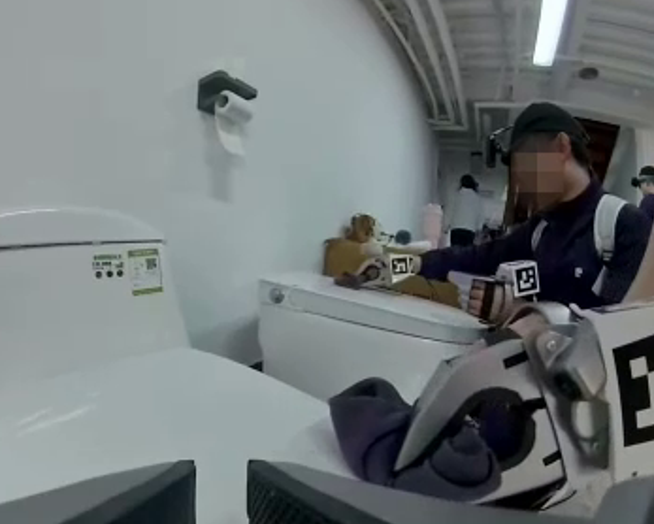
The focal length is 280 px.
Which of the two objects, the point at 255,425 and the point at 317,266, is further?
the point at 317,266

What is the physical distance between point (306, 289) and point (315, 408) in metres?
0.526

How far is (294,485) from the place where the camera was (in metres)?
0.072

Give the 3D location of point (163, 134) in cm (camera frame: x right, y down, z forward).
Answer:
(-40.5, -36.3, 66.6)

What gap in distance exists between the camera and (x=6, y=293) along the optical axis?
0.612 feet

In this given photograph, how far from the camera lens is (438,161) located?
4.380m

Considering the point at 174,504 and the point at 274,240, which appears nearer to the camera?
the point at 174,504

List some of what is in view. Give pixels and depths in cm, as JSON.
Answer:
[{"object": "tank", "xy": [40, 319], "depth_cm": 21.9}]

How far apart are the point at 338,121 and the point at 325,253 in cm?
69.9

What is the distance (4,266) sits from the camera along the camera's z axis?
190 millimetres

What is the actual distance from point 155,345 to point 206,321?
18.28 inches

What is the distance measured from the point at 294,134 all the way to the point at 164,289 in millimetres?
983

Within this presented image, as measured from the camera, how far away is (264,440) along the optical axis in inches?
8.27

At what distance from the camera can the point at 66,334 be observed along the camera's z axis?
24.6cm

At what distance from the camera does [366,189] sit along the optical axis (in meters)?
1.877

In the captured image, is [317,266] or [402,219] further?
[402,219]

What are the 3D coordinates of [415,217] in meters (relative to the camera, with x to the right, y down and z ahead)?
(0.908, -0.459, 3.102)

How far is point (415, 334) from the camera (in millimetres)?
720
